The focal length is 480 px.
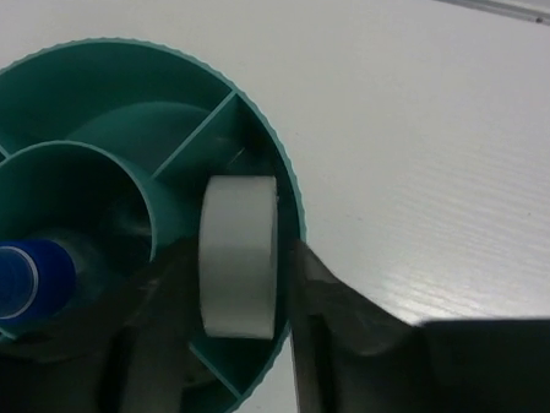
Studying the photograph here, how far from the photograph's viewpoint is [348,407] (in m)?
0.057

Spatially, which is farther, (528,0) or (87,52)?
(528,0)

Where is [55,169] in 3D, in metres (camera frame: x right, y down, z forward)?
(-0.071, -0.012, 0.153)

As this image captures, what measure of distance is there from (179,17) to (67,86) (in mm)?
108

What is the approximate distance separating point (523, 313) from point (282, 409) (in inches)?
5.08

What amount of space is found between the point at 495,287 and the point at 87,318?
21.4cm

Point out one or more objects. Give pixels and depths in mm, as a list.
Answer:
- white tape roll [239, 256]: 139 mm
- round teal tub [109, 74]: 182 mm
- table [451, 117]: 253 mm

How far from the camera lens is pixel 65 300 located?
0.448 ft

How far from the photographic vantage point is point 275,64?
0.861 ft

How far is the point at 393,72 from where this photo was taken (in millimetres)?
258

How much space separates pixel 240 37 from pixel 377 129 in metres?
0.092

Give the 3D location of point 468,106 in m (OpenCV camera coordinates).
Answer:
(0.102, -0.053, 0.253)

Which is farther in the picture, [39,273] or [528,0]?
[528,0]

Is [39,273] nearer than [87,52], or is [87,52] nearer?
[39,273]

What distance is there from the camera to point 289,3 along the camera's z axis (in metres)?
0.266

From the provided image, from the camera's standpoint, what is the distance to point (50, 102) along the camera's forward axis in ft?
0.613

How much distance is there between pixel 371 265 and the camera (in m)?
0.247

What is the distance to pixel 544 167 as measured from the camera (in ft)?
0.810
